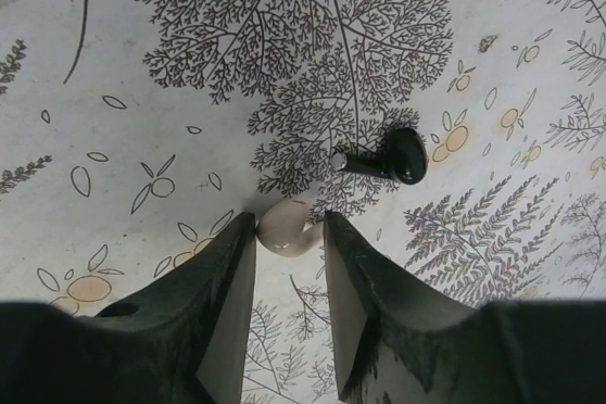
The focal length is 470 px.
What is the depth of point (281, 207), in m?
0.152
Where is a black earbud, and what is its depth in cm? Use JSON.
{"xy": [400, 165], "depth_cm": 15.1}
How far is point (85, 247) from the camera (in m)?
0.130
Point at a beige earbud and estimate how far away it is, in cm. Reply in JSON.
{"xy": [285, 236], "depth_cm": 15.3}
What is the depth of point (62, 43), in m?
0.096
